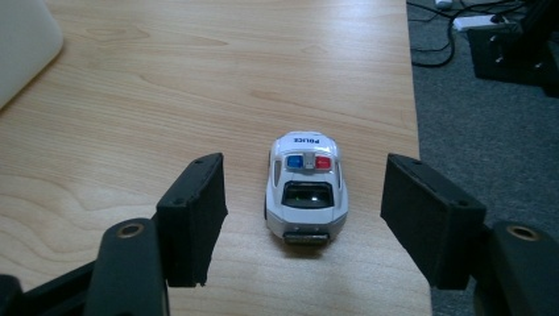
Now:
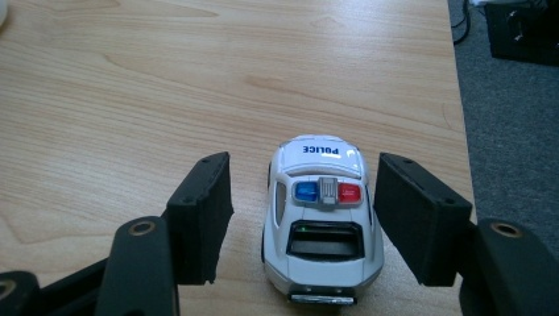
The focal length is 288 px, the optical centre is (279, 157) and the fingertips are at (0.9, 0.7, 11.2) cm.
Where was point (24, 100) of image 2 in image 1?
[79, 109]
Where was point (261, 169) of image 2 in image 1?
[262, 157]
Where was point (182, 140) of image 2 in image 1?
[203, 137]
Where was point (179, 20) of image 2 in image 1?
[198, 48]
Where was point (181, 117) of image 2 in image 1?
[201, 121]
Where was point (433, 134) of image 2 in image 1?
[392, 132]
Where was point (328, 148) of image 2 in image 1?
[312, 139]
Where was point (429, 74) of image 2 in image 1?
[391, 88]
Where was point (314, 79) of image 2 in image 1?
[303, 92]
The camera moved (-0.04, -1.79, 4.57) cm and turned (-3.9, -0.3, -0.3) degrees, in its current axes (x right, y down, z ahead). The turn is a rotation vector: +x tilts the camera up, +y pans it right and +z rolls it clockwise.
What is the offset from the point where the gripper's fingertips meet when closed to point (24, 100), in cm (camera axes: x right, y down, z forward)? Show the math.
In image 1: (79, 109)
Lens distortion: small
Without the rotation = (79, 109) rotated by (3.9, 0.3, 0.3) degrees = (79, 88)
Disparity in x = 79 − 24 = 55 px
Pixels from centre = 79 − 279 = -200 px
Depth = (focal length × move right − pixels from centre × move ahead) ÷ disparity = (288 × (-0.04) − (-200) × 4.57) ÷ 55 = (-11.52 − (-914)) ÷ 55 = 902.48 ÷ 55 = 16.4 cm
Right of the camera ≈ -14.7 cm
Down from the camera ≈ -3.3 cm
From the fingertips = (right, down, depth) − fingertips = (-14.7, -3.3, 16.4) − (0.9, 0.7, 11.2) = (-15.6, -4.0, 5.2) cm
Between the fingers? no
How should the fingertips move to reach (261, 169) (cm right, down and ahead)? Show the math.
In image 1: (262, 157)
Lens distortion: small
Without the rotation = (262, 157) rotated by (3.9, 0.3, 0.3) degrees = (264, 137)
Disparity in y = 137 − 169 = -32 px
Pixels from centre = 137 − 157 = -20 px
Depth = (focal length × move down − pixels from centre × move ahead) ÷ disparity = (288 × (-1.79) − (-20) × 4.57) ÷ (-32) = (-515.52 − (-91.4)) ÷ (-32) = -424.12 ÷ (-32) = 13.3 cm
Right of the camera = (x − centre x) × depth ÷ focal length = (261 − 279) × 13.3 ÷ 288 = -0.8 cm
Down from the camera = (y − centre y) × depth ÷ focal length = (169 − 157) × 13.3 ÷ 288 = 0.6 cm
From the fingertips = (right, down, depth) − fingertips = (-0.8, 0.6, 13.3) − (0.9, 0.7, 11.2) = (-1.7, -0.1, 2.1) cm
Between the fingers? no
